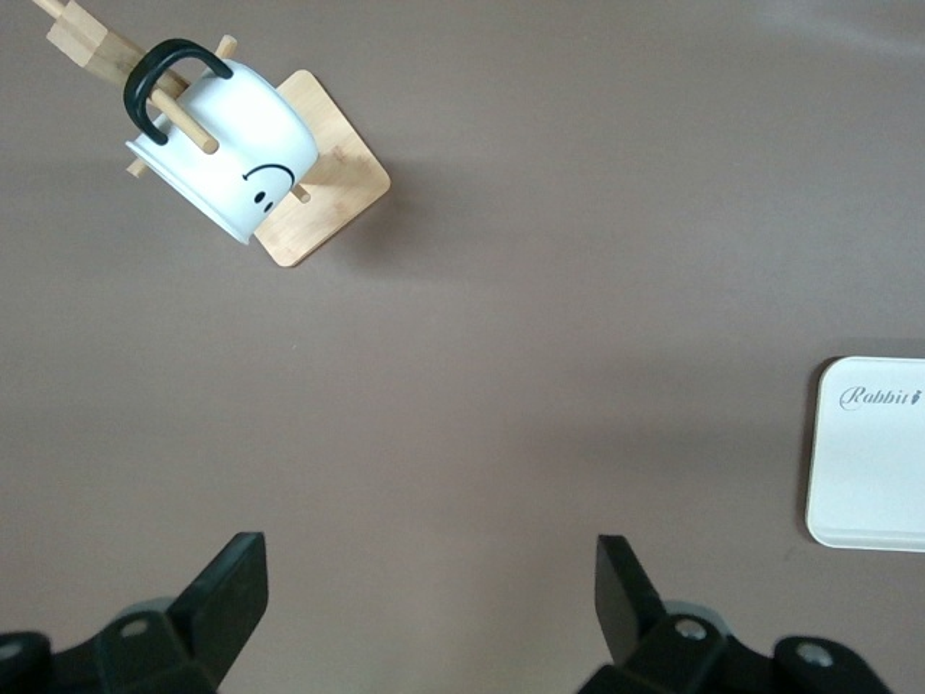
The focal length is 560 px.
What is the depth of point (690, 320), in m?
0.63
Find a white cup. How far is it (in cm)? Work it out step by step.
Position in the image: (268, 148)
Edges: (168, 182), (258, 75)
Apparent size = sqrt((258 - 168)**2 + (182 - 75)**2) = 140 px
True size ~ 8.9 cm
Distance from the camera = focal length * true size / apparent size = 560 * 8.9 / 140 = 35.6 cm
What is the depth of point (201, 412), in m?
0.67
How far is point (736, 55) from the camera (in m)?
0.60
